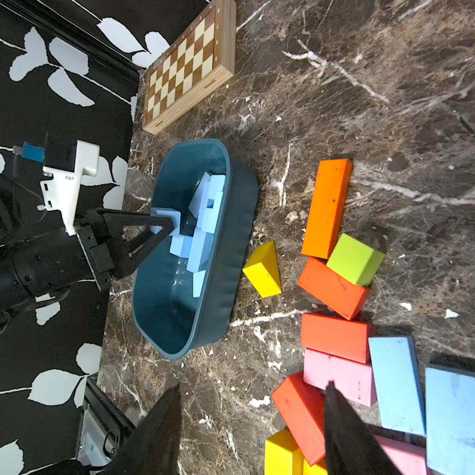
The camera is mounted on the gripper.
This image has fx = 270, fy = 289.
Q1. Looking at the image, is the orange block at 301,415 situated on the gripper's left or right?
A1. Right.

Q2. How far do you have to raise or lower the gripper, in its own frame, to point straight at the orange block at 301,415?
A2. Down: 5.3 in.

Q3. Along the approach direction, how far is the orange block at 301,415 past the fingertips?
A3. Approx. 3.2 in.

